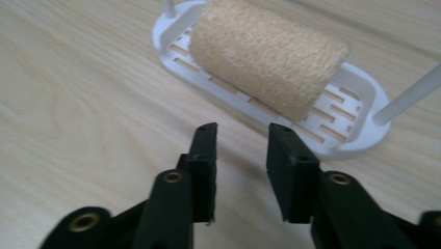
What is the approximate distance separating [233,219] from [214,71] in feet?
0.287

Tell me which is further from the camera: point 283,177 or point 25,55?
point 25,55

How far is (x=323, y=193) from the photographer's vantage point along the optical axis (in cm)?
6.4

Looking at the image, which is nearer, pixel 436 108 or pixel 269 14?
pixel 269 14

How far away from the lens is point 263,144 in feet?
0.460

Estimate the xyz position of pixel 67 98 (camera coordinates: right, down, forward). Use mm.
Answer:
(-104, -17, 153)

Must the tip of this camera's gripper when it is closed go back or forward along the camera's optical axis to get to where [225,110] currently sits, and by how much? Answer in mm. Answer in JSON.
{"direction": "forward", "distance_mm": 38}

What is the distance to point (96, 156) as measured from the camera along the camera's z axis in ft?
0.445

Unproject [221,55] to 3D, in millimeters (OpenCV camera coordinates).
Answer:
(1, -39, 129)

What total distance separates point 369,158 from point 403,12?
14.6cm

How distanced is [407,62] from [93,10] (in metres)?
0.256

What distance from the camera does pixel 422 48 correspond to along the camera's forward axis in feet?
0.578

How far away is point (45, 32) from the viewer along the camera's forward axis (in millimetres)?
179

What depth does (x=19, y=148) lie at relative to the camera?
0.450 feet

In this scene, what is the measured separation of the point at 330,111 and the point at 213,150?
10.5 cm

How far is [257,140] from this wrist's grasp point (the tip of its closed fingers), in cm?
3.3

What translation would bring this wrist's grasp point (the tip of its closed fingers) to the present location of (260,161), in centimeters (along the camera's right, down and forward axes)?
(1.5, 1.6, 2.3)

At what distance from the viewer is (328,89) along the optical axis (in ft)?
0.513

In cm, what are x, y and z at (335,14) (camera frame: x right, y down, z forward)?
(9.9, -9.4, 19.2)

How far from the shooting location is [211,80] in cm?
15.8

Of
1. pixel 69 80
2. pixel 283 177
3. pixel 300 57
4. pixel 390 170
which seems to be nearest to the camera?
pixel 283 177

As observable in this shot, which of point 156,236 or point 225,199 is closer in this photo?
point 156,236

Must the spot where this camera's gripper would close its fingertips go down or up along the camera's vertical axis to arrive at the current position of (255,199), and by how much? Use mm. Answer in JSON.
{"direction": "down", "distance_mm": 36}

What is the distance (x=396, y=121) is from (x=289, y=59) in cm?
9.4

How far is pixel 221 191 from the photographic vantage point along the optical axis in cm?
12.8

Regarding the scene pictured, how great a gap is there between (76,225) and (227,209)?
3.27 inches

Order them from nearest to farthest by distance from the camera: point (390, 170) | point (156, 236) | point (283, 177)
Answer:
1. point (156, 236)
2. point (283, 177)
3. point (390, 170)
